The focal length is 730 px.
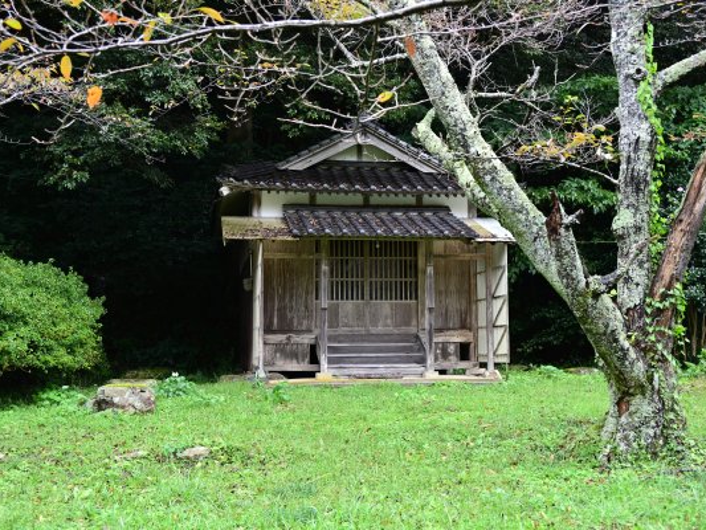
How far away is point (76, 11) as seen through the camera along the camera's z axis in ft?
41.4

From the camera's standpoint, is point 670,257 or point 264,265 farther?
point 264,265

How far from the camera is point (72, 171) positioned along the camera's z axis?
13294 millimetres

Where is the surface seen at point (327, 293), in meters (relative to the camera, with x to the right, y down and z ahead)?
(-0.47, 0.53, 13.72)

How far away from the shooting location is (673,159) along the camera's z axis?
16806 mm

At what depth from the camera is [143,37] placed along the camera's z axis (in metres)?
3.10

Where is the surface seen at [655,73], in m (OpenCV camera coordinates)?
(2.71, -1.72, 6.59)

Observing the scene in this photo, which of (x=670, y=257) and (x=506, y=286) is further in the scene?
(x=506, y=286)

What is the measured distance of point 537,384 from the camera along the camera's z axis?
1287 centimetres

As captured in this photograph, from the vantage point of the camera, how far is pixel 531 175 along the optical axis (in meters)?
17.6

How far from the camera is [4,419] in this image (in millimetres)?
9668

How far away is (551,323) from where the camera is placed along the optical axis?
17.6 meters

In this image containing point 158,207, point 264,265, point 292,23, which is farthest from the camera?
point 158,207

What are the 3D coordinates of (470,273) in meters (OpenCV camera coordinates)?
(2.41, 0.18, 15.00)

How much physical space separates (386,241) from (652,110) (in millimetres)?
8517

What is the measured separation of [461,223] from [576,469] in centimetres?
826

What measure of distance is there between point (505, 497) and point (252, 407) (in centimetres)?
535

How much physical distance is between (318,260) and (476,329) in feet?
11.4

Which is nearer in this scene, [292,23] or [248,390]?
[292,23]

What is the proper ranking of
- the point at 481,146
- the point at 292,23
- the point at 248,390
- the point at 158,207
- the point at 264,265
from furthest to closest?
the point at 158,207 > the point at 264,265 > the point at 248,390 > the point at 481,146 > the point at 292,23

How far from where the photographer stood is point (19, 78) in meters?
7.22

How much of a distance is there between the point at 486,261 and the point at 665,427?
9.00m

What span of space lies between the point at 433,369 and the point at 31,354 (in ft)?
22.6
